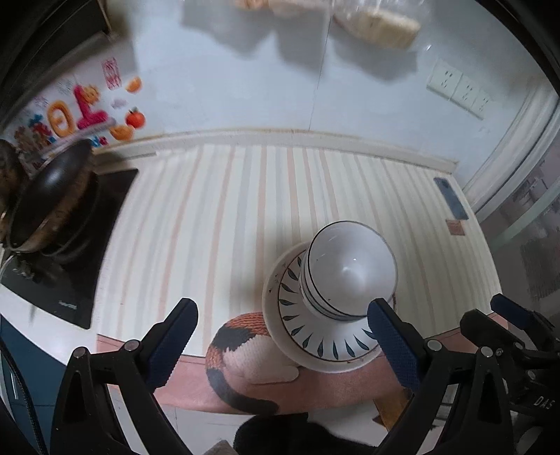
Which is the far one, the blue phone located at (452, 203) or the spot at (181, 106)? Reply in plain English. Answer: Out of the blue phone located at (452, 203) and the spot at (181, 106), the one further from the camera is the blue phone located at (452, 203).
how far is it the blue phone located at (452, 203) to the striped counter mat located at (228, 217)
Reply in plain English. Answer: The segment joining the blue phone located at (452, 203) and the striped counter mat located at (228, 217) has a length of 62.1 centimeters.
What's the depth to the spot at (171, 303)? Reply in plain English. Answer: The distance from the camera to the spot at (171, 303) is 29.8 centimeters.
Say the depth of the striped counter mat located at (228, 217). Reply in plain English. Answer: From the lens, the striped counter mat located at (228, 217) is about 39.1 centimeters away.
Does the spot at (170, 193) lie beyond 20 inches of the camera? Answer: no
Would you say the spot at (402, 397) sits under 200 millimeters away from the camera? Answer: no
